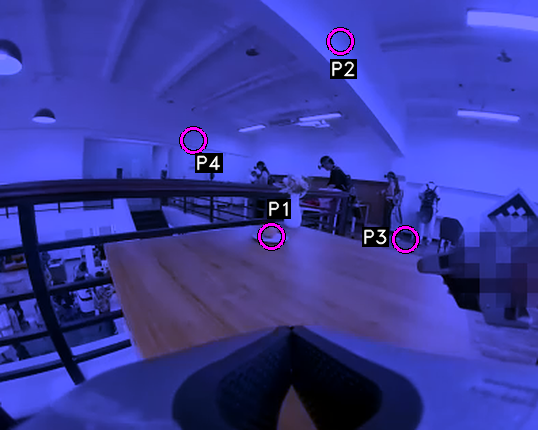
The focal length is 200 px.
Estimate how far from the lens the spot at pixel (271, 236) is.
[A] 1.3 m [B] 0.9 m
[B]
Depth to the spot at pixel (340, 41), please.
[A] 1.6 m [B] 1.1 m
[A]
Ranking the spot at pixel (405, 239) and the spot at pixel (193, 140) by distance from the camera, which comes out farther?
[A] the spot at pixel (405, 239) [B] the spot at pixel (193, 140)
[B]
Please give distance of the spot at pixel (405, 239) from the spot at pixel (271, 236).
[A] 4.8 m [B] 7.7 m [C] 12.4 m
[A]
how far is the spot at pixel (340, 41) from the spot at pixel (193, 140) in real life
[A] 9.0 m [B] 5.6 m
[B]
